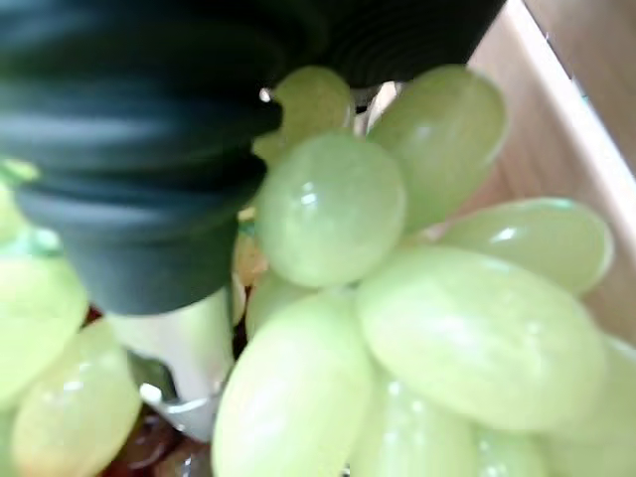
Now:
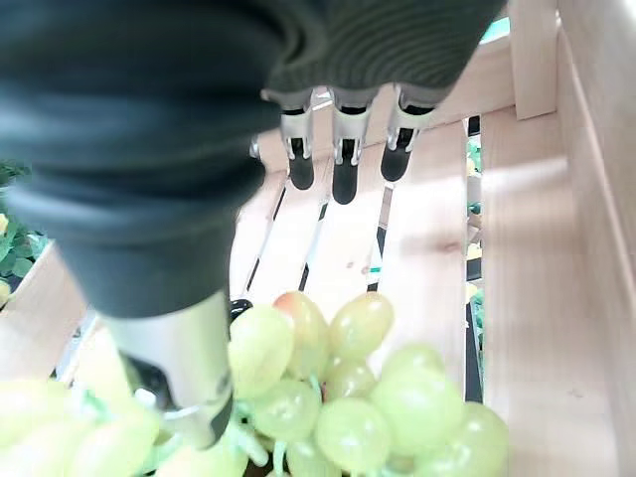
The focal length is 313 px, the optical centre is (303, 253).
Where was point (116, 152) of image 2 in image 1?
on the gripper
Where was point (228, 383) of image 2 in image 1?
on the gripper
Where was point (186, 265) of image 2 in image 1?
on the gripper
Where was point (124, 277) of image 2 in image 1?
on the gripper
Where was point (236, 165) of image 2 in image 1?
on the gripper
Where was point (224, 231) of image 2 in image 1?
on the gripper
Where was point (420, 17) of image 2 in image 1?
on the gripper
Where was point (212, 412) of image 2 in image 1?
on the gripper
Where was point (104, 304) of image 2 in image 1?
on the gripper
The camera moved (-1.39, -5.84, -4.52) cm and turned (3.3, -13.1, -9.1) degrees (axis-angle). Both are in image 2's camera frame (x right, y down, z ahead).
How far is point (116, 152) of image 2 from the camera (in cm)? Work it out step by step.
In image 1: it moves with the camera, so can't triangulate
Estimated depth ≈ 5.1 cm
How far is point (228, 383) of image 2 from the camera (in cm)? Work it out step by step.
In image 1: it moves with the camera, so can't triangulate
Estimated depth ≈ 8.9 cm
